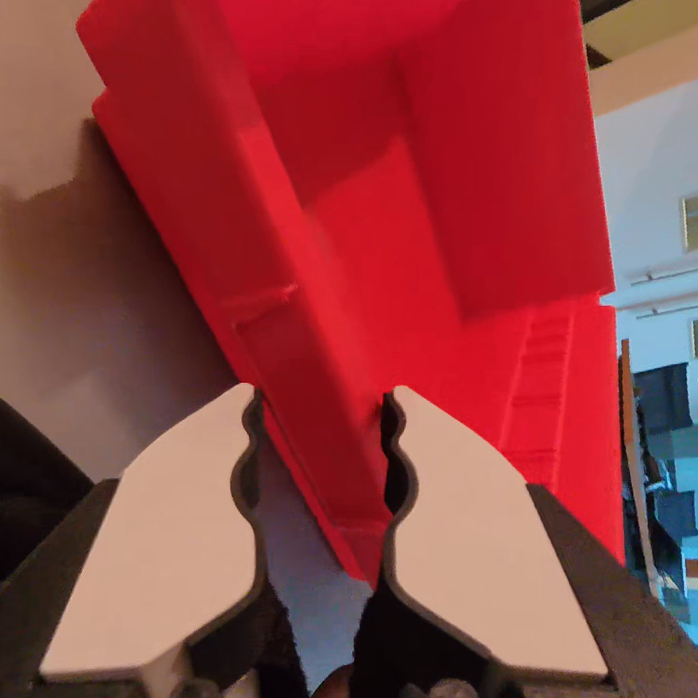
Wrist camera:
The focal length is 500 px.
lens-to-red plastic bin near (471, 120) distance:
339 mm
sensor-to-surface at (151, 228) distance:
150 mm
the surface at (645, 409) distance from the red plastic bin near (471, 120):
2976 mm
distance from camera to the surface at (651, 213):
4422 mm
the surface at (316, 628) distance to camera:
178 mm
